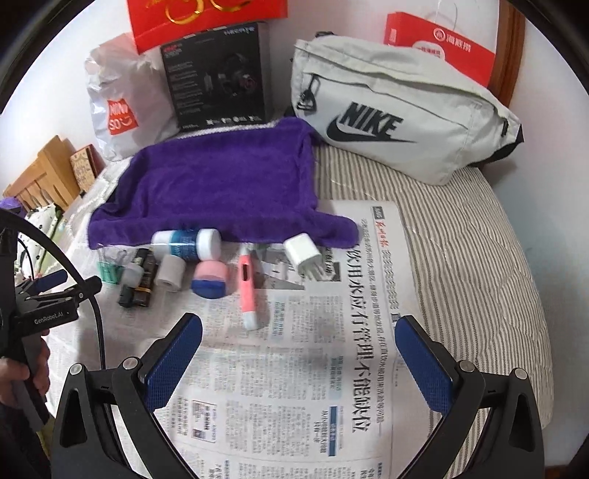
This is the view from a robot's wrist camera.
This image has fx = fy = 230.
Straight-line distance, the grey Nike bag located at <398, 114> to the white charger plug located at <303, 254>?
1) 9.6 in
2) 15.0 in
1
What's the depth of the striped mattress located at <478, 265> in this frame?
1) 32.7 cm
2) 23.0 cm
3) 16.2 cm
2
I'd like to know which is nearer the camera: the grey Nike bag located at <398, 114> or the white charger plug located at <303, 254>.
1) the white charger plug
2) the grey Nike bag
1
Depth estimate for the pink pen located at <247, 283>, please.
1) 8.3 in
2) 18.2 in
1
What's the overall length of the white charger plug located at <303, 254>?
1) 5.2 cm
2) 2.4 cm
1
